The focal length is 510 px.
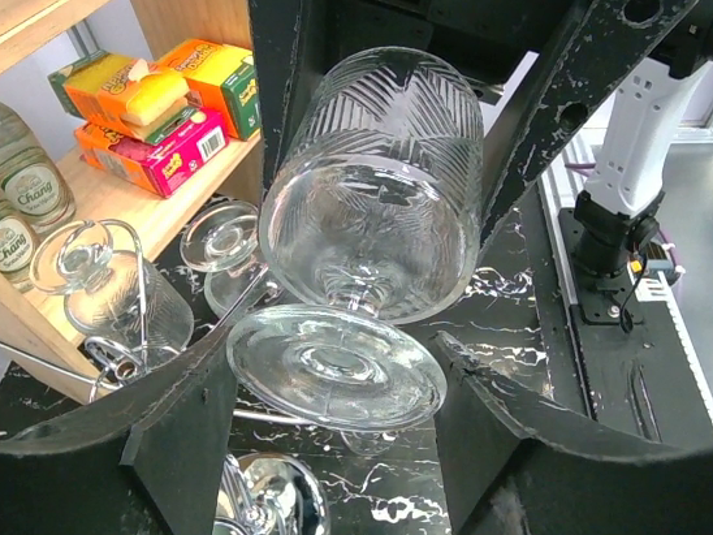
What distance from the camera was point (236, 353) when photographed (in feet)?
0.409

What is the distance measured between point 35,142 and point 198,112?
0.534ft

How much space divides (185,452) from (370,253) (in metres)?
0.073

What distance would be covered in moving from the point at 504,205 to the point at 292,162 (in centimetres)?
7.2

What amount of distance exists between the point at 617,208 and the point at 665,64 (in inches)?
7.44

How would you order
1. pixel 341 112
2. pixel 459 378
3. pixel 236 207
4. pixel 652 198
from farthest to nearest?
pixel 652 198 > pixel 236 207 > pixel 341 112 > pixel 459 378

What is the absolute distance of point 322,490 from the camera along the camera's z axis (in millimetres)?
532

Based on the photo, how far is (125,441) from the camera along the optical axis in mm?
68

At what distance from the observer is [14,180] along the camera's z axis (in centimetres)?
44.9

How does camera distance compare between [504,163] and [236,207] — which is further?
[236,207]

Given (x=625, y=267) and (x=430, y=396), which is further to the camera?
(x=625, y=267)

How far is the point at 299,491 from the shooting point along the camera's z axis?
0.528 m

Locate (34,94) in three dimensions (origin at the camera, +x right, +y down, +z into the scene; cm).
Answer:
(-43.1, -23.1, 66.1)

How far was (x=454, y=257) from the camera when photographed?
0.141 m

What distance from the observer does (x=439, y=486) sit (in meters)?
0.536

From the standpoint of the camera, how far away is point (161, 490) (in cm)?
7.6

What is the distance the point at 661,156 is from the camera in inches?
20.23

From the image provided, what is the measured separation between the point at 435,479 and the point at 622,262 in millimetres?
366

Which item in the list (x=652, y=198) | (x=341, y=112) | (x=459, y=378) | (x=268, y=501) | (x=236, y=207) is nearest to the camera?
(x=459, y=378)

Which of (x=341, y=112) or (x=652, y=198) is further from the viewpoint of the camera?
(x=652, y=198)

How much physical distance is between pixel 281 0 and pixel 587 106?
0.092 m

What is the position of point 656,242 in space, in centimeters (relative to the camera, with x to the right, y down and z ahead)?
(41.3, -3.4, 71.0)

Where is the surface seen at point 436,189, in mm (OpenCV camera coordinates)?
(20, -20, 131)
